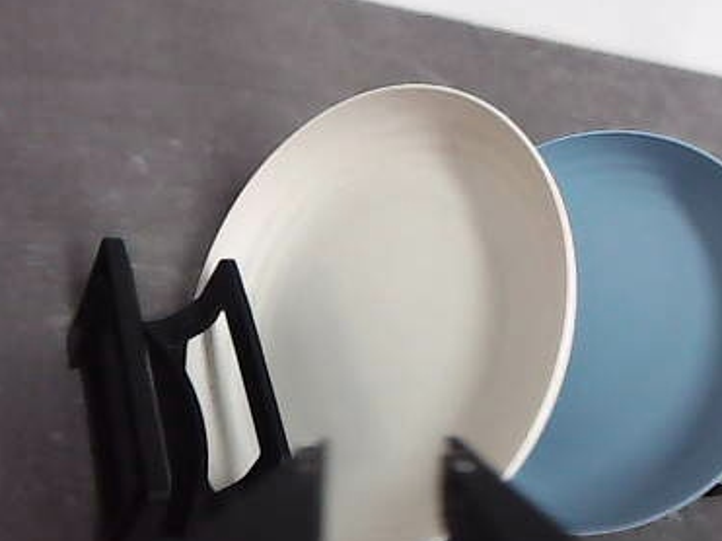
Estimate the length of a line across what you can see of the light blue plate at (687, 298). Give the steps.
Real size: about 18.0 cm
Edges: (647, 520), (676, 141)
Size in the image = sqrt((676 - 647)^2 + (520 - 141)^2) = 380 px
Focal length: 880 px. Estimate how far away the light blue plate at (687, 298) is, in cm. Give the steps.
Depth = focal length * real size / size in the image = 880 * 18.0 / 380 = 41.7 cm
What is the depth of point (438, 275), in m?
0.372
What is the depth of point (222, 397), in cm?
41.2
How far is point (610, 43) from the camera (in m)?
0.875
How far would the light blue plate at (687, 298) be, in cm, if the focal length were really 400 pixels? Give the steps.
Depth = focal length * real size / size in the image = 400 * 18.0 / 380 = 18.9 cm
